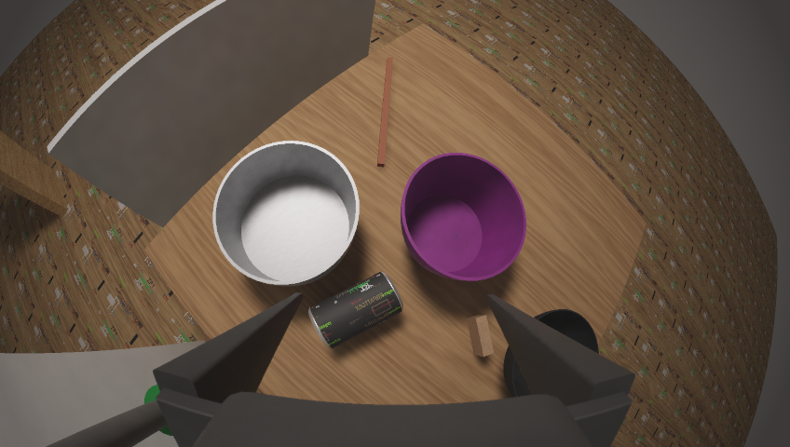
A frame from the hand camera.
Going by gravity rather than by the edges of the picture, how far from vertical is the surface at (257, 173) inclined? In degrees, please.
6 deg.
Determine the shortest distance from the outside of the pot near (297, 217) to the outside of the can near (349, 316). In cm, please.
3.0 cm.
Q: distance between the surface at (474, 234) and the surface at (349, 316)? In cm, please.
25.6 cm.
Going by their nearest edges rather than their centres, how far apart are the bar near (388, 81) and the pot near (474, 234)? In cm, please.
7.8 cm.
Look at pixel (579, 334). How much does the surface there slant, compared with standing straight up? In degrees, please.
17 deg.
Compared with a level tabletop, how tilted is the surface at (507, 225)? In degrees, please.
78 deg.
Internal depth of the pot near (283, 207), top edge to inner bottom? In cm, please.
9.2 cm.
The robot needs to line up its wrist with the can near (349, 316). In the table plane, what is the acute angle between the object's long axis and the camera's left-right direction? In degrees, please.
29 deg.
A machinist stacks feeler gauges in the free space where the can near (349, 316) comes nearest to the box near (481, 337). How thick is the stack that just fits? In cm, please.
11.2 cm.
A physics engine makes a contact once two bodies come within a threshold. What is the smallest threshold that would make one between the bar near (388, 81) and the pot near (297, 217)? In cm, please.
8.0 cm.
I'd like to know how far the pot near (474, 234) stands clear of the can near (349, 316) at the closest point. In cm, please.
4.5 cm.
